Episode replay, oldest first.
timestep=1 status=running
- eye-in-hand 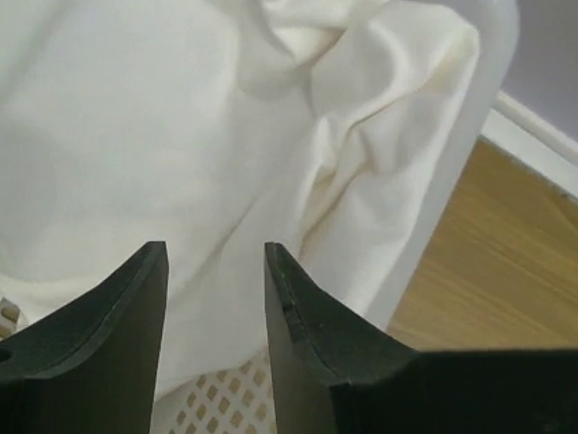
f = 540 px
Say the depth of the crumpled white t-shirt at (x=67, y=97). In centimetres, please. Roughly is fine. 25 centimeters
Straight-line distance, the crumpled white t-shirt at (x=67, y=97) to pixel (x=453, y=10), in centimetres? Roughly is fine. 19 centimeters
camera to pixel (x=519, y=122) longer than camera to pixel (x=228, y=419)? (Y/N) Y
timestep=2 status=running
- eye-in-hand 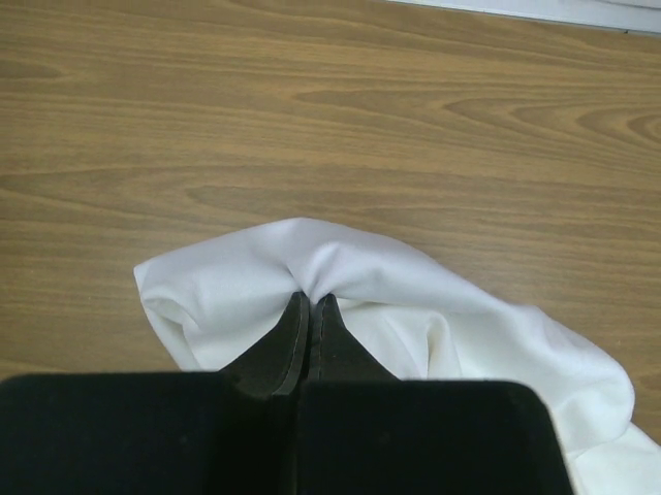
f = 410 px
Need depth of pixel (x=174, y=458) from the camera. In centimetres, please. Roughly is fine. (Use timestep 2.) 3 centimeters
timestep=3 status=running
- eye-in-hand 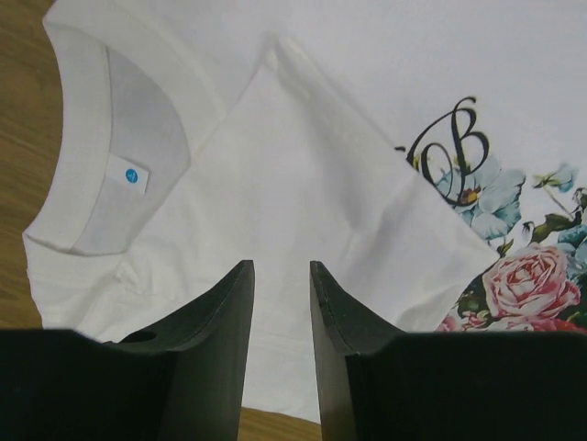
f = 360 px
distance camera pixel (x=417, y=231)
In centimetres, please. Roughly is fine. 23 centimeters
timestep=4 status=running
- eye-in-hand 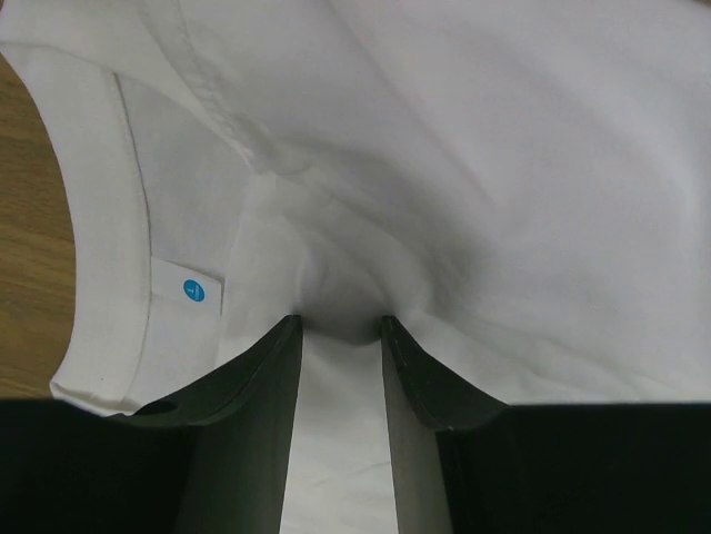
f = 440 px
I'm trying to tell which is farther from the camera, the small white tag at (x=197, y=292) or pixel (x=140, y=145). the small white tag at (x=197, y=292)
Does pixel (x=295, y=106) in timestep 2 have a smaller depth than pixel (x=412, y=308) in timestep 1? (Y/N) Y
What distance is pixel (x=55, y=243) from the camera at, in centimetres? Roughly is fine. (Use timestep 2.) 25 centimeters
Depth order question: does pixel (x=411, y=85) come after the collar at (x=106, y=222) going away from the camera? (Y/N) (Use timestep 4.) N
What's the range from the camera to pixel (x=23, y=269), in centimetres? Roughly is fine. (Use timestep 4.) 16 centimeters
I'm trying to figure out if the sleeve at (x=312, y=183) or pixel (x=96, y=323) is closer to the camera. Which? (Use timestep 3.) the sleeve at (x=312, y=183)
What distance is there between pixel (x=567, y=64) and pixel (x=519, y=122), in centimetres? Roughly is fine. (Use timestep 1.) 6 centimeters
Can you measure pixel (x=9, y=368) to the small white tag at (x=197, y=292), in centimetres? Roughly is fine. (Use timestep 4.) 10 centimeters
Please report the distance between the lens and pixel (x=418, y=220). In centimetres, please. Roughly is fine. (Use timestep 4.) 13 centimeters
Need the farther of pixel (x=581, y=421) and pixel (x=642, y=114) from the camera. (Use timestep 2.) pixel (x=642, y=114)
